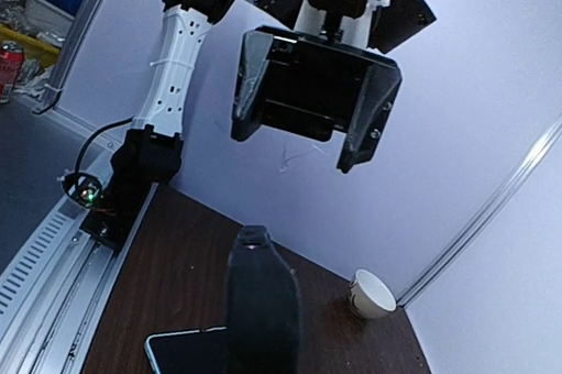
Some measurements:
**Compared to 2 inches, is the white bowl wider? Return a boolean.**
True

**Say the depth of the black phone at x=187, y=360. In inches, please.**
16.6 inches

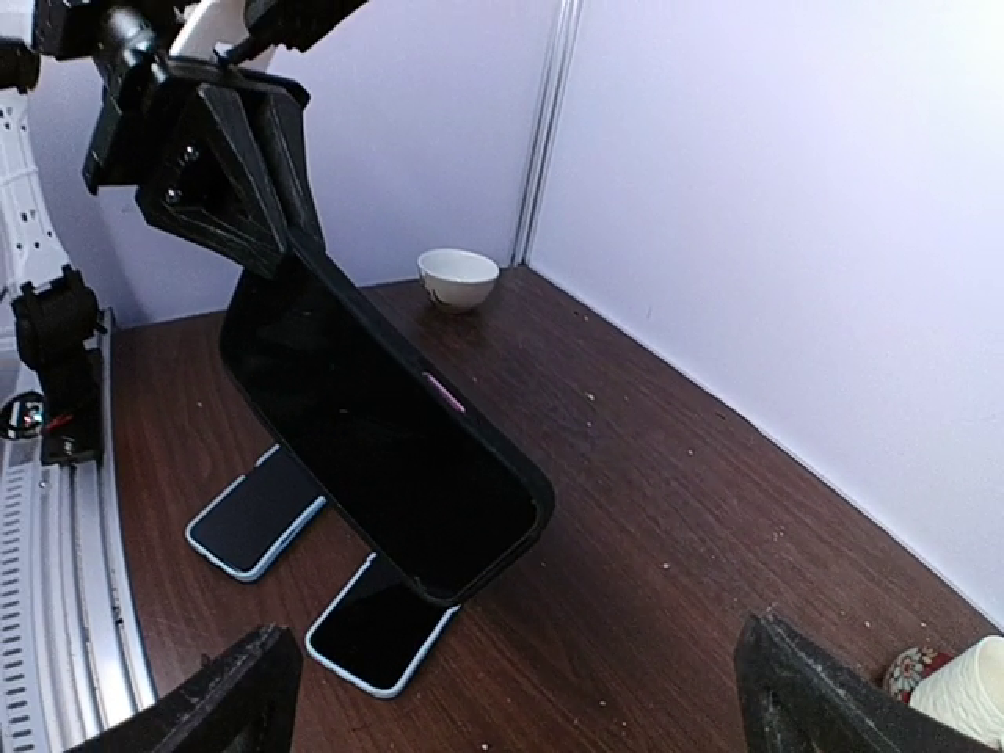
**Say the depth of the black phone at x=378, y=628. In inches, please.**
13.3 inches

